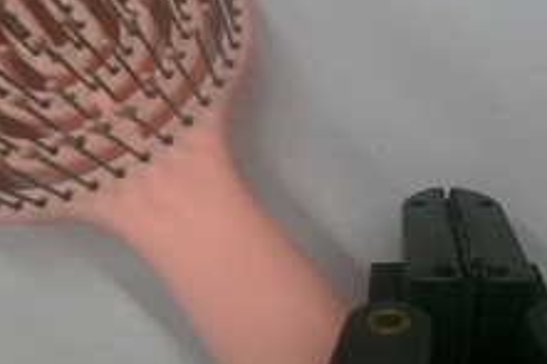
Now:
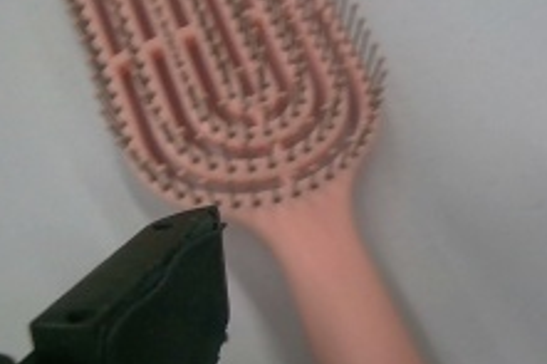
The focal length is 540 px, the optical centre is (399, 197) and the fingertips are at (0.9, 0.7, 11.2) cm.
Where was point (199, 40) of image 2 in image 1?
out of view
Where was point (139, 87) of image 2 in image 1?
out of view
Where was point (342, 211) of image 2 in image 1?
[212, 161]
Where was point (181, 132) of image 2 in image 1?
out of view
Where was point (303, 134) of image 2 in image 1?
[142, 77]
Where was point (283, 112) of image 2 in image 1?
[110, 56]
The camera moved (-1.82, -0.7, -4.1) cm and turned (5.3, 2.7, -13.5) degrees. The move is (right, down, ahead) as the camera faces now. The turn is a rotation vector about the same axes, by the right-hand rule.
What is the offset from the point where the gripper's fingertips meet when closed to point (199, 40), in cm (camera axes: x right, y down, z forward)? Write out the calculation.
In image 1: out of view, so can't triangulate
Depth: about 15.5 cm
Right of the camera = (x - centre x) * depth / focal length = (199 - 399) * 15.5 / 540 = -5.7 cm
Down from the camera = (y - centre y) * depth / focal length = (40 - 197) * 15.5 / 540 = -4.5 cm
From the fingertips = (right, down, depth) - fingertips = (-5.7, -4.5, 15.5) - (0.9, 0.7, 11.2) = (-6.6, -5.2, 4.3) cm
Would closing now pinch that exact spot? no
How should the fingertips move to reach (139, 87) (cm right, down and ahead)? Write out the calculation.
In image 1: out of view, so can't triangulate
Depth: about 15.0 cm
Right of the camera = (x - centre x) * depth / focal length = (139 - 399) * 15.0 / 540 = -7.2 cm
Down from the camera = (y - centre y) * depth / focal length = (87 - 197) * 15.0 / 540 = -3.1 cm
From the fingertips = (right, down, depth) - fingertips = (-7.2, -3.1, 15.0) - (0.9, 0.7, 11.2) = (-8.1, -3.8, 3.8) cm
Would closing now pinch that exact spot? no
